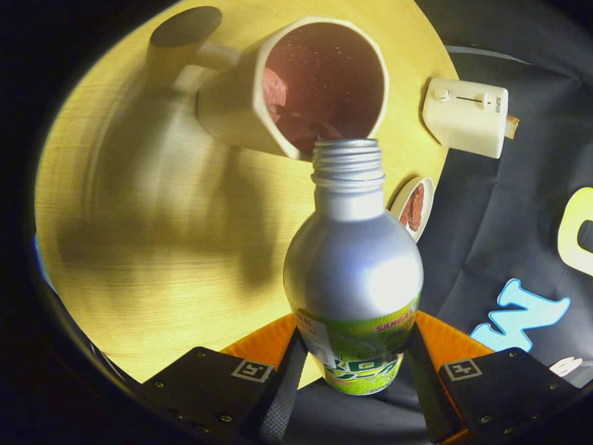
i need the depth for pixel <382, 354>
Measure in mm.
~88 millimeters
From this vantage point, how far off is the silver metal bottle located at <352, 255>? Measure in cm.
~7.6 centimeters
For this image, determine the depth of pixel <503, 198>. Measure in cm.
~44.7 centimeters
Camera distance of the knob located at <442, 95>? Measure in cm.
~29.2 centimeters
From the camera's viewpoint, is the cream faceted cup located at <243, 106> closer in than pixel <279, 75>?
Yes
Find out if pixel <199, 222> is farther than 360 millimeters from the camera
No
